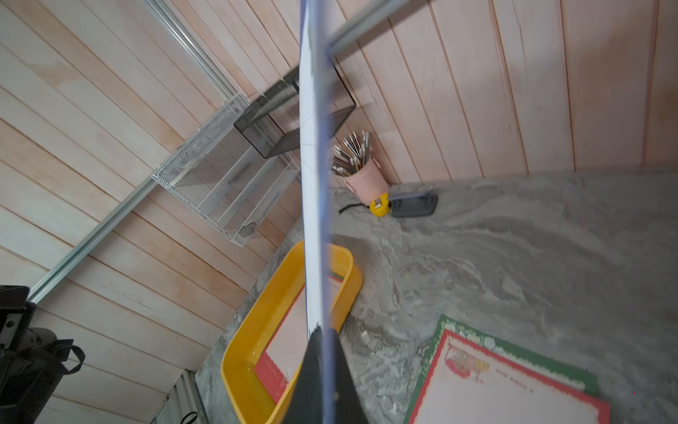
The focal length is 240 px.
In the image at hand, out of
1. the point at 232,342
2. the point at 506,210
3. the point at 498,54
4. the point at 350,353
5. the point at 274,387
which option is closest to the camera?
the point at 350,353

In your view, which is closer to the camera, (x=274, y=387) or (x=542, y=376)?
(x=542, y=376)

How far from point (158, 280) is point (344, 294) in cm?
57.2

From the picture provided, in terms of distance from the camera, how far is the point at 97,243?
2.012ft

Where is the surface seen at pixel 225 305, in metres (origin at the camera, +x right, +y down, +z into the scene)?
(-0.340, 0.307, 0.804)

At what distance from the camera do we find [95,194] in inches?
23.95

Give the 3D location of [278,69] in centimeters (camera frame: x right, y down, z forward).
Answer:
(-12.1, -33.3, 60.7)

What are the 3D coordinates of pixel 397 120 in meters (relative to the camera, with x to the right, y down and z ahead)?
(0.171, -0.195, 0.560)

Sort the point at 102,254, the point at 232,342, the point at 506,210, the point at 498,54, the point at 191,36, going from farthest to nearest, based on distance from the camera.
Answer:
the point at 191,36 > the point at 102,254 > the point at 232,342 > the point at 506,210 > the point at 498,54

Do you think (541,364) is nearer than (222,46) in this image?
Yes

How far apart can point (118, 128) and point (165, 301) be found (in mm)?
471

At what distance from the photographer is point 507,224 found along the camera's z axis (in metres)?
0.420

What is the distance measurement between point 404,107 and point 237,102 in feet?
1.682

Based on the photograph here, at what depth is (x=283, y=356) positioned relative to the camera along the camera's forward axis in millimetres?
530

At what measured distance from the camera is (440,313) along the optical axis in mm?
397

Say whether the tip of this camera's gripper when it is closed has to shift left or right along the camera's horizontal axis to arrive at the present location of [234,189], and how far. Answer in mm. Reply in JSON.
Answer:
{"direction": "left", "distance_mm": 295}

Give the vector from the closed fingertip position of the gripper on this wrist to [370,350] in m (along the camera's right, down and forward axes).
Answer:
(0.081, 0.189, 0.333)

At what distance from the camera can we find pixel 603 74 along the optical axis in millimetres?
315

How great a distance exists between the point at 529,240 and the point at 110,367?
1.008 metres

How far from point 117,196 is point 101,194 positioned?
0.104 feet

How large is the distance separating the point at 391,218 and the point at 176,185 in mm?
589

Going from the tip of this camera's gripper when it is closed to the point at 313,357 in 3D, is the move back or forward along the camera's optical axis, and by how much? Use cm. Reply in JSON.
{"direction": "back", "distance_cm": 1.8}

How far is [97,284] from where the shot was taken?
0.617 meters

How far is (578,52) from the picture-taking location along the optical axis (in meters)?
0.315

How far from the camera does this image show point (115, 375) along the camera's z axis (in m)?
0.644

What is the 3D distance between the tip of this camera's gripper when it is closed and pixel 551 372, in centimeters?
35.3

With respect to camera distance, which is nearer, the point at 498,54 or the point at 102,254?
the point at 498,54
